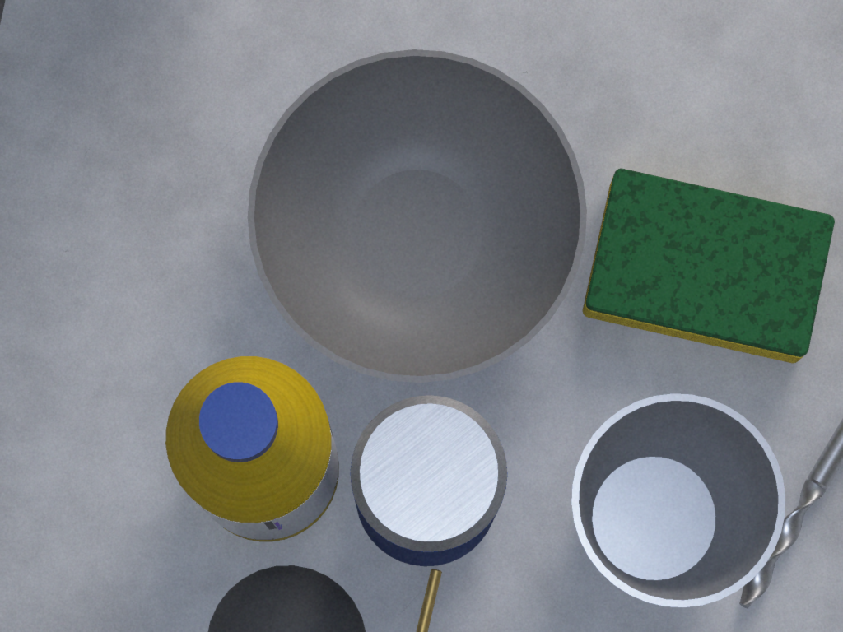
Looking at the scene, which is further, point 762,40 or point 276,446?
point 762,40

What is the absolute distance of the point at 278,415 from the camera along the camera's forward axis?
1005 mm

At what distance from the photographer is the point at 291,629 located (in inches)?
43.33

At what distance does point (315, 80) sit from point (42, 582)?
270 mm

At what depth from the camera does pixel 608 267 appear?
1169mm

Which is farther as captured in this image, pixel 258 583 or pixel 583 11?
pixel 583 11

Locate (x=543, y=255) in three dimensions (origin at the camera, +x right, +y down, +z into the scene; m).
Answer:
(0.057, -0.028, 1.177)

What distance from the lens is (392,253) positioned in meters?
1.20

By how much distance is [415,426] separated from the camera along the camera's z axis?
3.489 ft

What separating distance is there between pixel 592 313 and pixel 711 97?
0.405 ft

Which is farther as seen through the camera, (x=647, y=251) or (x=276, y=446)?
(x=647, y=251)

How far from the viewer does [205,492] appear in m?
1.03

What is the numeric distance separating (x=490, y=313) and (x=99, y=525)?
8.15 inches

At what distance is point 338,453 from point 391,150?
0.479ft

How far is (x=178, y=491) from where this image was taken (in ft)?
3.87

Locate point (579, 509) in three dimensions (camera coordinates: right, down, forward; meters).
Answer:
(0.067, 0.082, 1.072)

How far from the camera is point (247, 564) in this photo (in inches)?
46.30
